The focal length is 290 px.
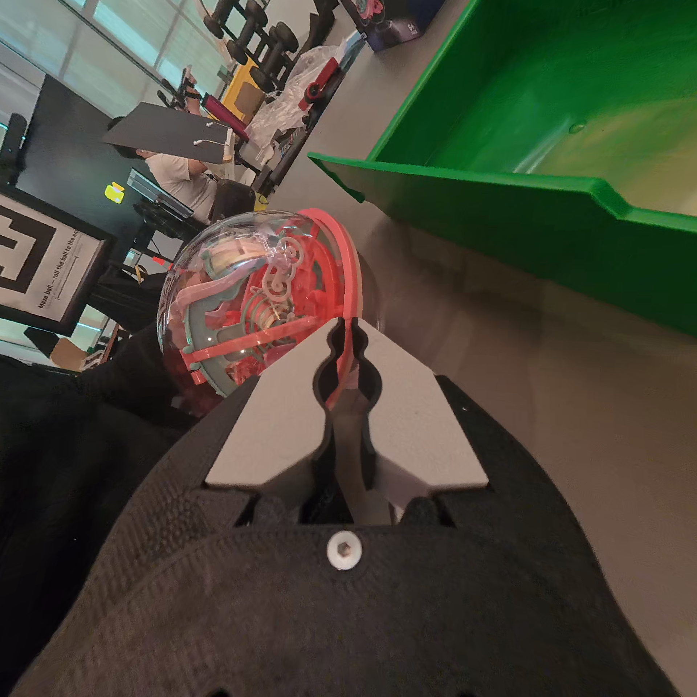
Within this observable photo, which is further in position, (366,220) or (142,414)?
(142,414)

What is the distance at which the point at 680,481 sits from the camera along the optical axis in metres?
0.11

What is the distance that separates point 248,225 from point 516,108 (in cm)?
23.6

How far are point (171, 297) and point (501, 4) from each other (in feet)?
1.17

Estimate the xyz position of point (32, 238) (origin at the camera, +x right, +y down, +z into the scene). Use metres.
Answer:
(-0.613, -0.213, 0.566)

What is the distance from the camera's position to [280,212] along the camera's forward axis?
7.29 inches

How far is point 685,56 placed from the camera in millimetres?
160

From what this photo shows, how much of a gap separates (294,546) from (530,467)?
0.06 m

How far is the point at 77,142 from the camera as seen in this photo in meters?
2.68

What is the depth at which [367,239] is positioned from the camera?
1.070 ft

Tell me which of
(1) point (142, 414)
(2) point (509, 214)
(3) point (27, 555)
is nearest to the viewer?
(2) point (509, 214)

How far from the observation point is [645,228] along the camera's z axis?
72mm

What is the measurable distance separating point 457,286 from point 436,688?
213 millimetres

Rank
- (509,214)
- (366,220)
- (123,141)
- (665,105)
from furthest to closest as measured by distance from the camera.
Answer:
(123,141)
(366,220)
(665,105)
(509,214)

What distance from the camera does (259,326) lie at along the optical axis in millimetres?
154

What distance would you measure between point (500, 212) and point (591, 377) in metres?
0.09

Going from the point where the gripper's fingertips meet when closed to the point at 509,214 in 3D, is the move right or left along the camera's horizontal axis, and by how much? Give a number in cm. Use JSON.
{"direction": "right", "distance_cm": 6.2}

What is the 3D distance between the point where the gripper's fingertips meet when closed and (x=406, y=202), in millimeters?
100

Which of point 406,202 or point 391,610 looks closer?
point 391,610

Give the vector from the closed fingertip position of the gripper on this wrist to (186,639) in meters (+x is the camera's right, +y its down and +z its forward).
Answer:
(-0.023, 0.055, -0.112)

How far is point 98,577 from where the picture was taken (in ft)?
0.16

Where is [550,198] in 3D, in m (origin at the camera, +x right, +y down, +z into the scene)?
(0.059, -0.044, 0.085)

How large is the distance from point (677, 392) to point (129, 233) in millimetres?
4154

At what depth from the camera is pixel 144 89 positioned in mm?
3703

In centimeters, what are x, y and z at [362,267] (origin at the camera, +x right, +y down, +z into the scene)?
(1.5, -8.8, 31.5)

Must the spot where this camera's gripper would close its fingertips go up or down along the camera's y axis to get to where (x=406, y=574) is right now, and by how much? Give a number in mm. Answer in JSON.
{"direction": "down", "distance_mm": 51}

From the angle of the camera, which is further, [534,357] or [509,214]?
[534,357]
